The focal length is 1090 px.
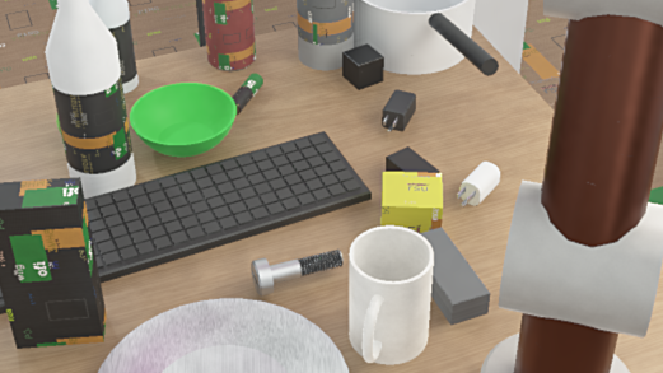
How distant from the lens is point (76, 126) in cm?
119.9

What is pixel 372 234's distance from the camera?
106.4cm

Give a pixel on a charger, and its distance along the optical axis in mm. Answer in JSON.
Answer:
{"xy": [479, 183], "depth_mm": 1240}

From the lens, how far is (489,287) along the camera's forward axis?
1.157 m

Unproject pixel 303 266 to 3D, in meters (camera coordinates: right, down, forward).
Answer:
(-0.029, 0.084, 1.147)

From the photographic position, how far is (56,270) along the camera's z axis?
1.031 meters

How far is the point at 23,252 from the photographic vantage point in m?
1.012

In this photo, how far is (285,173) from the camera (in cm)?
127.7

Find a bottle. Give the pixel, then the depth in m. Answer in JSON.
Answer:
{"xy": [87, 84], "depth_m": 1.164}

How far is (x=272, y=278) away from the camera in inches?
44.74

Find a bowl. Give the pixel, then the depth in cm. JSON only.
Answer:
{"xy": [183, 119], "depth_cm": 137.7}

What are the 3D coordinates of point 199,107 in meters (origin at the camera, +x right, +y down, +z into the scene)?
(-0.167, -0.100, 1.378)

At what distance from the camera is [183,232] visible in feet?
3.936

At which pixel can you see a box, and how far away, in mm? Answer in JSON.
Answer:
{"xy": [412, 200], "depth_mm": 1194}
